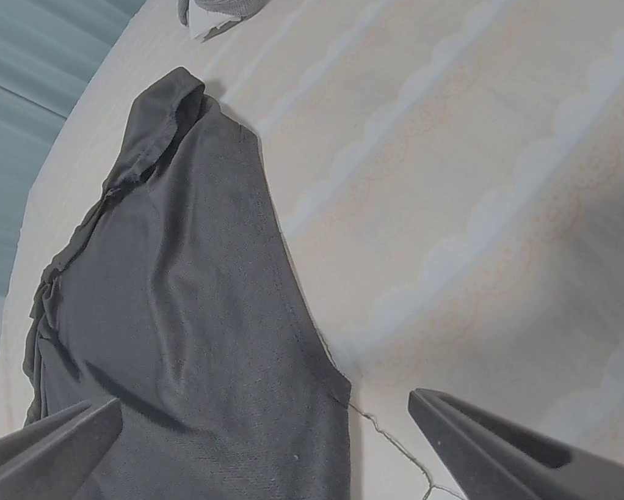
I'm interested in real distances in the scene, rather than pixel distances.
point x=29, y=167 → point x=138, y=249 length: 170.8 cm
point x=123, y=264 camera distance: 26.8 cm
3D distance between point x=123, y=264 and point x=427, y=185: 26.8 cm
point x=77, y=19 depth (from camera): 90.6 cm
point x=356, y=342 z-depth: 13.9 cm
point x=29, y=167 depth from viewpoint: 122.9 cm
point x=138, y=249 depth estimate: 25.5 cm
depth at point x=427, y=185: 14.1 cm
